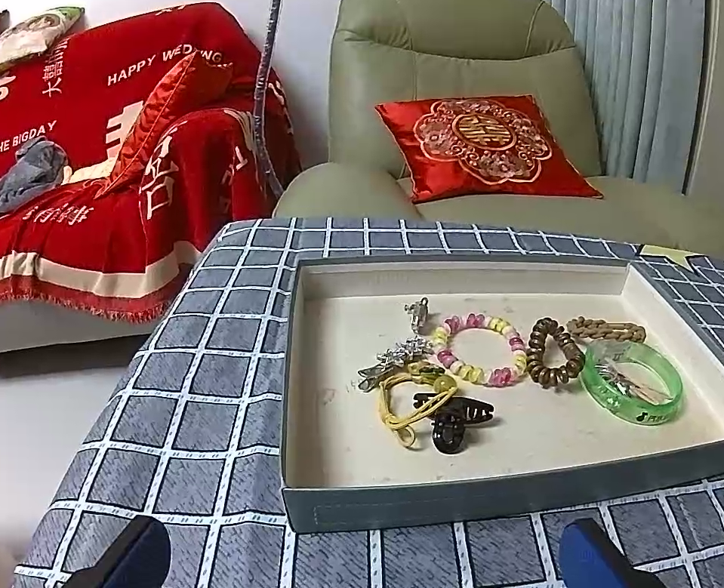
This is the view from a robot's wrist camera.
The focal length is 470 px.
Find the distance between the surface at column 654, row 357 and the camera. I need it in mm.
282 mm
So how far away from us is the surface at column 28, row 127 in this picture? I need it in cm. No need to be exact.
125 cm
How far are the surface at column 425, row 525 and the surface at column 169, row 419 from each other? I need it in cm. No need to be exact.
16 cm
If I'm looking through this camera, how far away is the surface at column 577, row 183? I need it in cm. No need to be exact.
94 cm
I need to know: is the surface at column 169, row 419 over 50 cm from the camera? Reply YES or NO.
NO
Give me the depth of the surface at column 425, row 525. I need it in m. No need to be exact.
0.19 m
